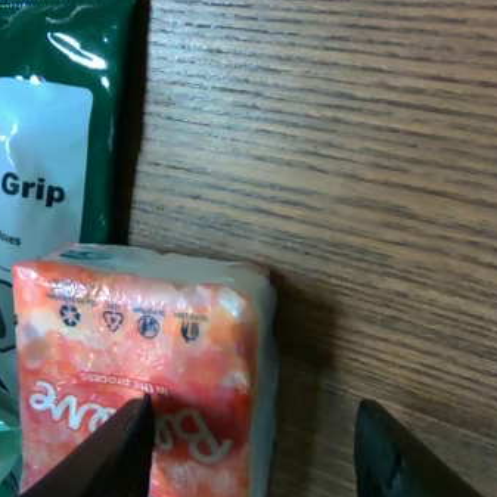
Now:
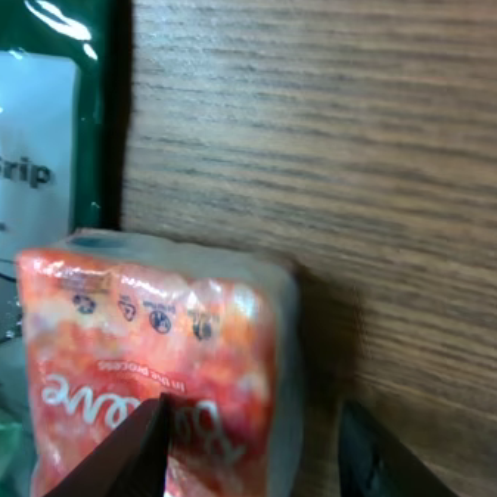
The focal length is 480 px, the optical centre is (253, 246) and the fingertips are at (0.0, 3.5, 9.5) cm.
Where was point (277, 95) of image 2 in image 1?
[279, 132]
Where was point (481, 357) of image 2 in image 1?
[455, 377]
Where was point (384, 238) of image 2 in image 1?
[370, 266]
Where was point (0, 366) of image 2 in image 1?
[7, 371]
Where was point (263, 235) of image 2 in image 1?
[261, 258]
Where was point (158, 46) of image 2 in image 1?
[170, 81]
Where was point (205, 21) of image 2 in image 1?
[215, 62]
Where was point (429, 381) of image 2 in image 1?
[407, 396]
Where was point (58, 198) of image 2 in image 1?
[70, 216]
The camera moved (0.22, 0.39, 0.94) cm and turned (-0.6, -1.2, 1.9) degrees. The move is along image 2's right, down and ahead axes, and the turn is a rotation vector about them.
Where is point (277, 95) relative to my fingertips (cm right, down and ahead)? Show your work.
In image 1: (279, 132)
Lens distortion: small
Without the rotation = (279, 132) rotated by (0.6, 1.2, -1.9) degrees = (285, 126)
Shift in y = 126 - 95 = 31 px
Pixels from centre = 126 - 246 = -120 px
Depth = (focal length · move down - pixels from centre · move ahead) / shift = (480 · 0.39 - (-120) · 0.94) / 31 = (187.2 - (-112.8)) / 31 = 300 / 31 = 9.7 cm
Right of the camera = (x - centre x) · depth / focal length = (277 - 253) · 9.7 / 480 = 0.5 cm
Down from the camera = (y - centre y) · depth / focal length = (95 - 246) · 9.7 / 480 = -3.1 cm
Offset = (right, down, depth) - fingertips = (0.5, -3.1, 9.7) - (0.0, 3.5, 9.5) = (0.5, -6.6, 0.2) cm
Is that point where the fingertips would close? no
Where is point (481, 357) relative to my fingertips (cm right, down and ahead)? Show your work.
In image 1: (455, 377)
Lens distortion: small
Without the rotation = (455, 377) rotated by (0.6, 1.2, -1.9) degrees = (471, 366)
Shift in x = 471 - 481 = -10 px
Pixels from centre = 471 - 253 = 218 px
Depth = (focal length · move right - pixels from centre · move ahead) / shift = (480 · 0.22 - 218 · 0.94) / (-10) = (105.6 - 204.92) / (-10) = -99.32 / (-10) = 9.9 cm
Right of the camera = (x - centre x) · depth / focal length = (481 - 253) · 9.9 / 480 = 4.7 cm
Down from the camera = (y - centre y) · depth / focal length = (357 - 246) · 9.9 / 480 = 2.3 cm
Offset = (right, down, depth) - fingertips = (4.7, 2.3, 9.9) - (0.0, 3.5, 9.5) = (4.7, -1.2, 0.4) cm
Is that point where the fingertips would close? maybe
